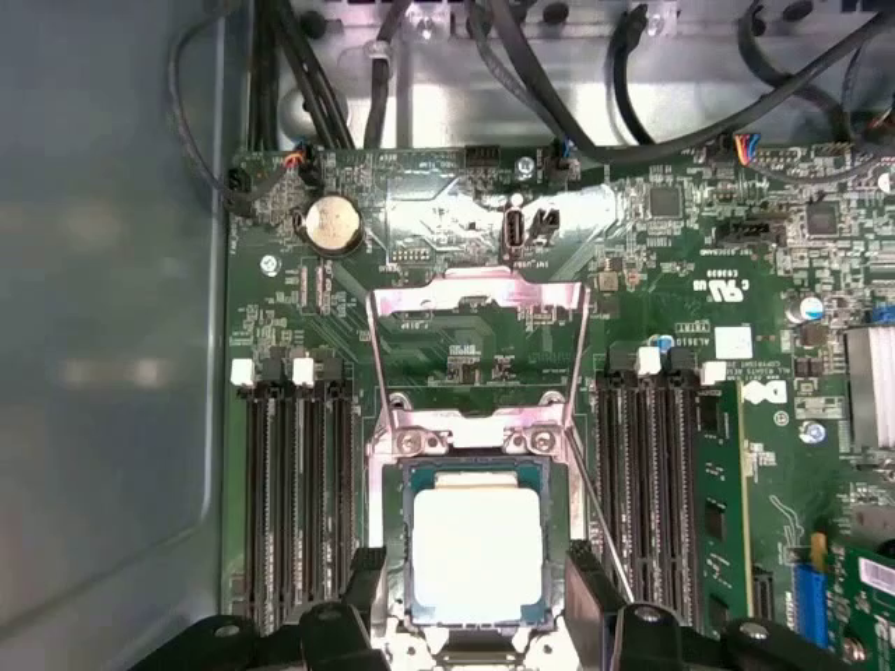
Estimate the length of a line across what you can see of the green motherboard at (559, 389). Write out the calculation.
Physical size: about 21.7 cm
Edges: (232, 386), (848, 392)
Size in the image = sqrt((848 - 232)^2 + (392 - 386)^2) = 616 px
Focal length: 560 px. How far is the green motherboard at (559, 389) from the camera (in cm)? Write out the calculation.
Depth = focal length * physical size / size in the image = 560 * 21.7 / 616 = 19.7 cm
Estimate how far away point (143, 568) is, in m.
0.151
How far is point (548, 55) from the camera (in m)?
0.225
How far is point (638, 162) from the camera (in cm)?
19.9
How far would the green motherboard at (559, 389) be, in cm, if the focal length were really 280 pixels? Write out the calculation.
Depth = focal length * physical size / size in the image = 280 * 21.7 / 616 = 9.9 cm
